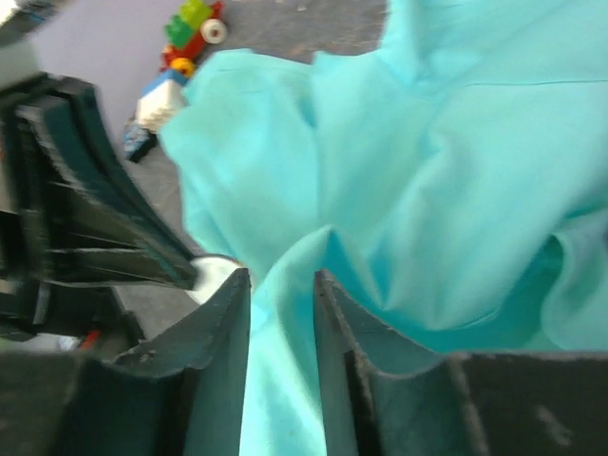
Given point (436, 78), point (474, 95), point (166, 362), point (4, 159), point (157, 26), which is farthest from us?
point (157, 26)

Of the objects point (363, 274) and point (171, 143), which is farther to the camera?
point (171, 143)

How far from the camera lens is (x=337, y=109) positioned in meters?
0.31

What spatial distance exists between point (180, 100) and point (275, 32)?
0.15 metres

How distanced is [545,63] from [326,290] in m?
0.22

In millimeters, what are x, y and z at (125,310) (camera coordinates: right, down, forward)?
(-204, 95, 474)

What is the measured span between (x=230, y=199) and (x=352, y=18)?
0.677 feet

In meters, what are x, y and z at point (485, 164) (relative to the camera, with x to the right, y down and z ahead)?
(0.105, -0.037, 0.249)

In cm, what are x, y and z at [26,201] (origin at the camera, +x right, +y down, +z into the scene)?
(-13.0, -1.3, 19.1)

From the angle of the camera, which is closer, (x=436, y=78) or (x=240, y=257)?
(x=436, y=78)

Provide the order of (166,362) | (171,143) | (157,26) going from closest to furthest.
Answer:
1. (166,362)
2. (171,143)
3. (157,26)

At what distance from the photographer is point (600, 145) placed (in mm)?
225

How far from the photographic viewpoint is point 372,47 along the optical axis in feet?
1.22

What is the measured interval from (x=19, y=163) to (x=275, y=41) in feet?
1.14

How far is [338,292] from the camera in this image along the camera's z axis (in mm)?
117

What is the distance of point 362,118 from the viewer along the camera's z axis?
30.2 centimetres

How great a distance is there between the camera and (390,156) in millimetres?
300

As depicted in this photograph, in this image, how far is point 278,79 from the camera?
1.265 ft

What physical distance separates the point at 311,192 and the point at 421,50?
0.427 ft

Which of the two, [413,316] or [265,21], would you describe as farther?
[265,21]

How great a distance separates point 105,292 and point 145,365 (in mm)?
476

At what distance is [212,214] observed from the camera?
0.39 meters

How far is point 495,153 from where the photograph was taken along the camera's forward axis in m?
0.25
